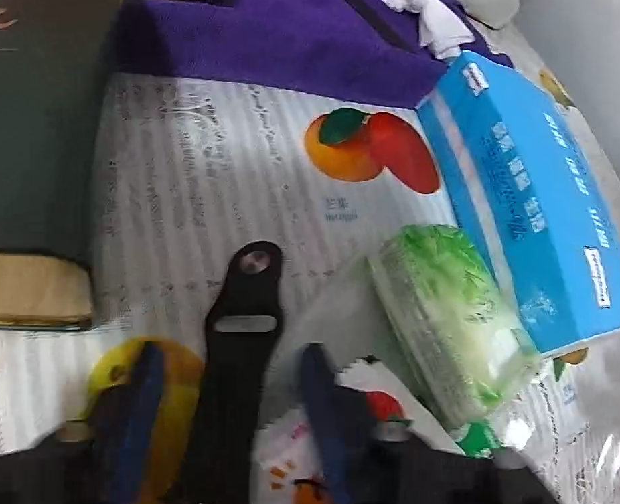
How far from the camera would you say the spot at (479, 468) is in inches? Answer: approximately 3 inches
How much more distant from the viewpoint is the spot at (443, 29) than the spot at (29, 302) in inches? Answer: approximately 7 inches
how far is it the spot at (479, 468) to the spot at (234, 454)
Use inches. Answer: approximately 3 inches
